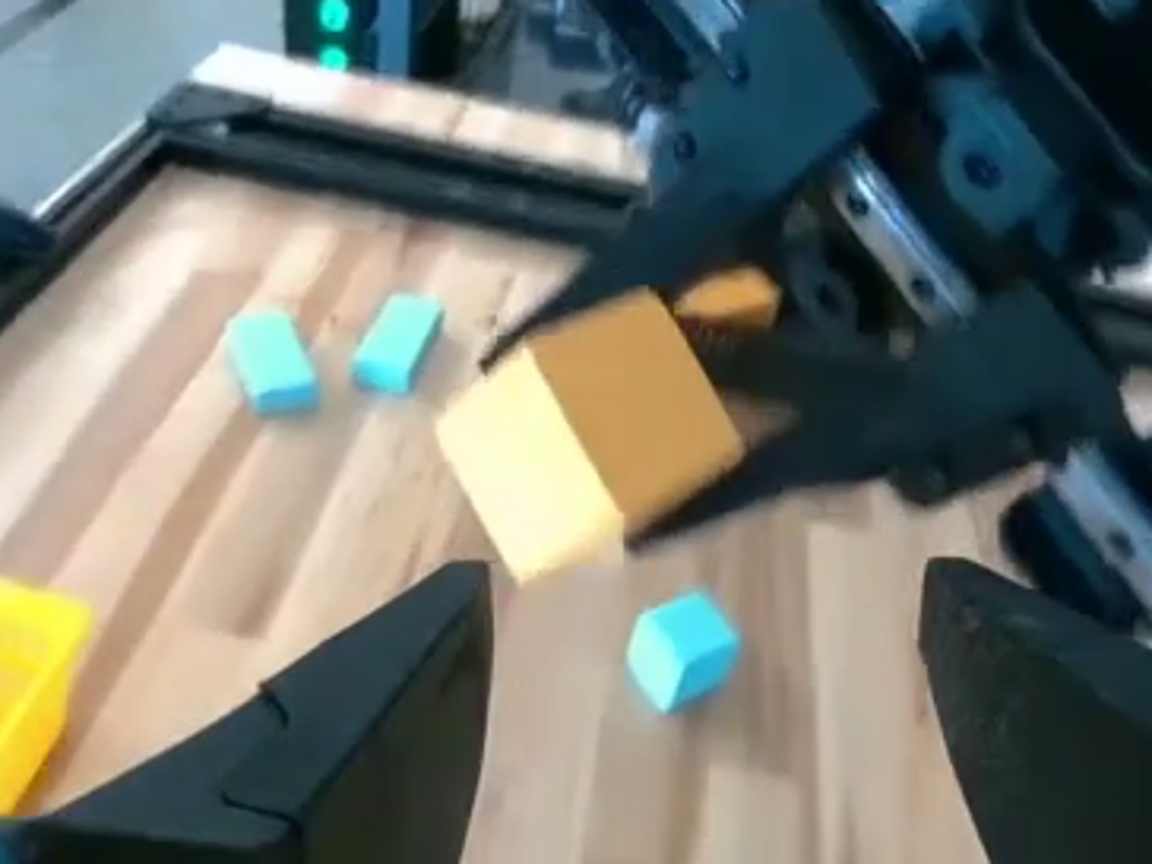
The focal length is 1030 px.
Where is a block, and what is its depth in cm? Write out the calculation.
Location: (577, 441)
Opposite edges: (471, 500), (701, 367)
Size in the image = sqrt((701 - 471)^2 + (500 - 367)^2) = 266 px
Physical size ≈ 4.0 cm
Distance from the camera = focal length * physical size / size in the image = 1030 * 4.0 / 266 = 15.5 cm
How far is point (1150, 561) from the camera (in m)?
0.187
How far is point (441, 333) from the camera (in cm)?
58.0
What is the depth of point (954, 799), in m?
0.408
